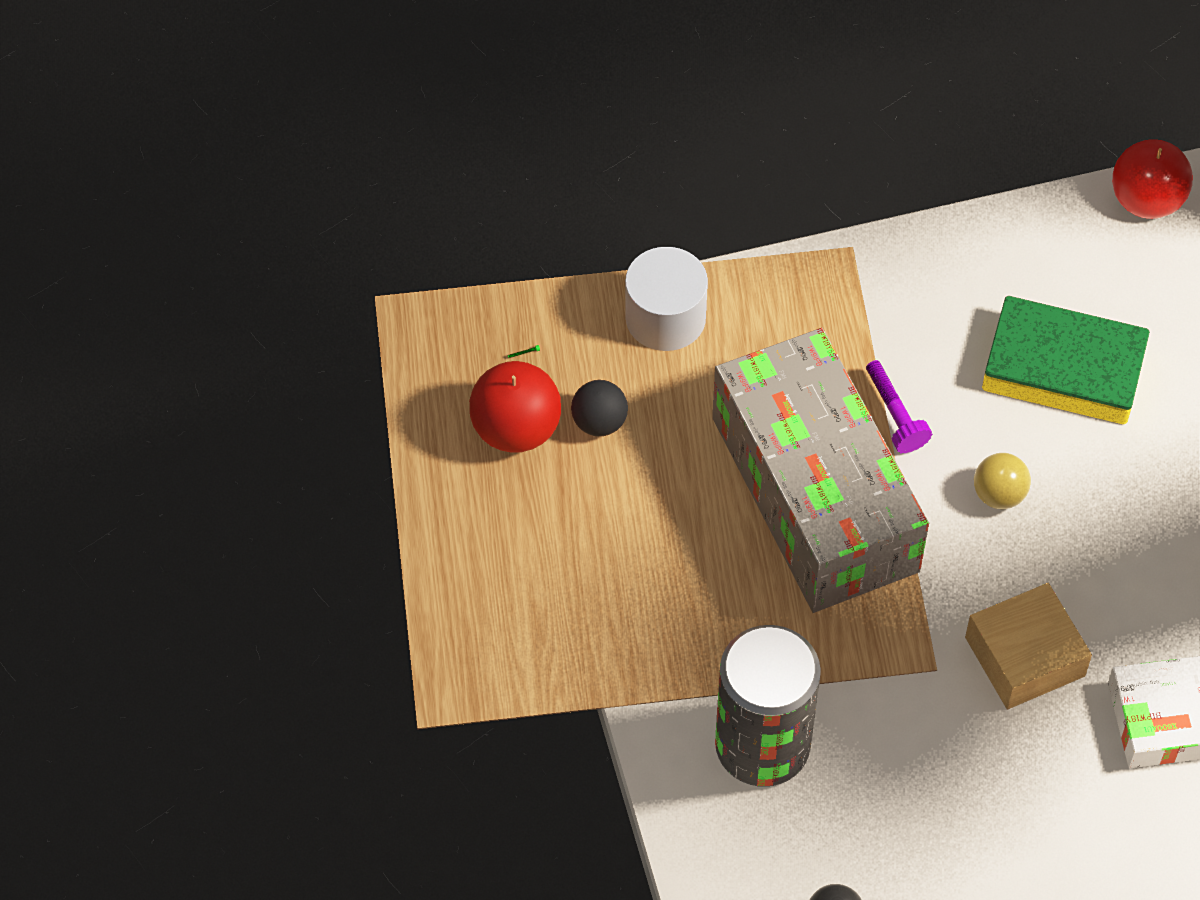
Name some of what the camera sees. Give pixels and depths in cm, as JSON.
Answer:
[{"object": "can", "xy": [766, 705], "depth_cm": 193.2}, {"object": "sponge", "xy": [1066, 359], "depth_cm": 217.7}]

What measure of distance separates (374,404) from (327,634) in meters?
0.287

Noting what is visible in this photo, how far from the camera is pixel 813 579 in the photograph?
2065 mm

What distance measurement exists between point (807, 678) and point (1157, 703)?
265 millimetres

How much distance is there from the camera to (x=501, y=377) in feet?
6.991

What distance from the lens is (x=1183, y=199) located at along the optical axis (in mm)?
2244

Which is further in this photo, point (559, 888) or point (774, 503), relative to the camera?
point (559, 888)

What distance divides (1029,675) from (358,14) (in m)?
1.757

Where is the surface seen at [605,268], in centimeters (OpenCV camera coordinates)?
(0.6, -20.6, 336.4)

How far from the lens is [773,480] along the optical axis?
6.807 feet

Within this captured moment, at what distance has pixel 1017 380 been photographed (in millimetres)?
2169

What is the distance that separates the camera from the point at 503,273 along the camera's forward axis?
336.1cm

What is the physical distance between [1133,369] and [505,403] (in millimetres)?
462

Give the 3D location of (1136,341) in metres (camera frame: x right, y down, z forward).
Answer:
(0.395, -0.080, 2.185)

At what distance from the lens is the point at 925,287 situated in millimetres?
2243

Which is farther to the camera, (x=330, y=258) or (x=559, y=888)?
(x=330, y=258)

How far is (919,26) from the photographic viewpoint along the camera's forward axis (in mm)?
3537

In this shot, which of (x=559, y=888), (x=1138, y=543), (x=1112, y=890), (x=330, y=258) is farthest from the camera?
(x=330, y=258)
